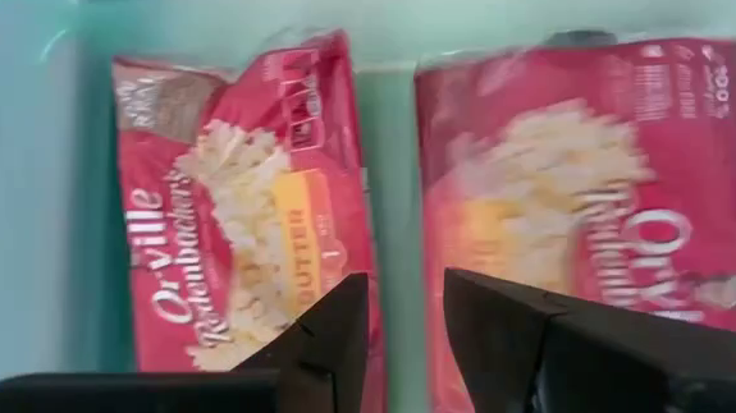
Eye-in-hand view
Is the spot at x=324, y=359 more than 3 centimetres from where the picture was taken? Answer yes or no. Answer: yes
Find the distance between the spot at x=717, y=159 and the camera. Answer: approximately 13.3 centimetres
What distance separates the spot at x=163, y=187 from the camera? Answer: approximately 16.9 centimetres
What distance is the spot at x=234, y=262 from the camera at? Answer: approximately 16.5 centimetres
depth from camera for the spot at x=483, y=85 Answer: approximately 14.9 centimetres
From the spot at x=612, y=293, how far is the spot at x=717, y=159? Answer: approximately 5.5 centimetres
